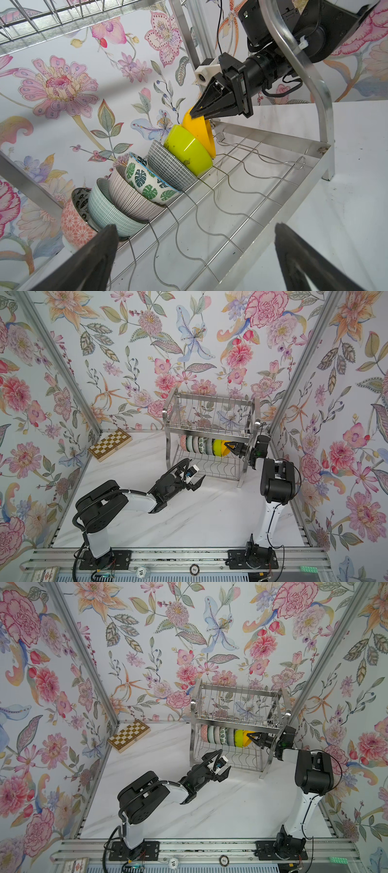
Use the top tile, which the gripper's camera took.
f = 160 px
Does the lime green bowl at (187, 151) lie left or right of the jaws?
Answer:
left
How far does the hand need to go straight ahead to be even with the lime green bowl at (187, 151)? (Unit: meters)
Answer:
around 0.199m
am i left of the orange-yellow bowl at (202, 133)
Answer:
yes
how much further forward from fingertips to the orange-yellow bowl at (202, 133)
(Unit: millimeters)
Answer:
around 218mm
